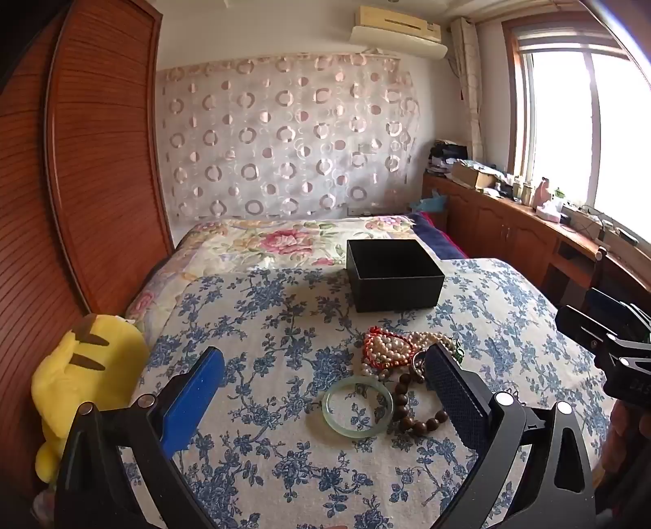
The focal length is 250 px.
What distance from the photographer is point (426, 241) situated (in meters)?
1.280

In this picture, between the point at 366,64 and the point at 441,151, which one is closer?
the point at 366,64

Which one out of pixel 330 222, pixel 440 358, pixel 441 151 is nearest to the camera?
pixel 440 358

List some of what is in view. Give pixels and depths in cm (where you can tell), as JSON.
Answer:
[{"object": "yellow plush toy", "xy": [81, 382]}, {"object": "flowered quilt", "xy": [292, 240], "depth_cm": 128.4}, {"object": "pale green bangle", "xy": [358, 406]}, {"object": "dark wooden bead bracelet", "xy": [410, 411]}, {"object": "wooden wardrobe", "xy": [102, 154]}, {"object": "open black box", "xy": [394, 274]}]

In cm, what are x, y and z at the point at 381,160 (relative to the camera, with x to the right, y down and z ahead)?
(50.3, -104.0, 203.9)

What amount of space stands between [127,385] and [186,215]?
2000 mm

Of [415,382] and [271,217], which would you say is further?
[271,217]

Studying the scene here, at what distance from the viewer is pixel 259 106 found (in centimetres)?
165.9

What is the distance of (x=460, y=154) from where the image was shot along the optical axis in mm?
1833

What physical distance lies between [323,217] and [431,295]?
2.011 metres

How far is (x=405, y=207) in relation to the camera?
2283 millimetres

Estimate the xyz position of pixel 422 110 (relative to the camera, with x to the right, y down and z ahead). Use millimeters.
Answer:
(901, -1554, 1827)

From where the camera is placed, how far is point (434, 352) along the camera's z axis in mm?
97

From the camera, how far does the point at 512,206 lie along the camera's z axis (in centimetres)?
121.1

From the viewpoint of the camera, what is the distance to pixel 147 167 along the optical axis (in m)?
0.913

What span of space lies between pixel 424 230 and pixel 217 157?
5.667ft

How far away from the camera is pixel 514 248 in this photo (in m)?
1.230

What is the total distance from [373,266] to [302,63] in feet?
6.780
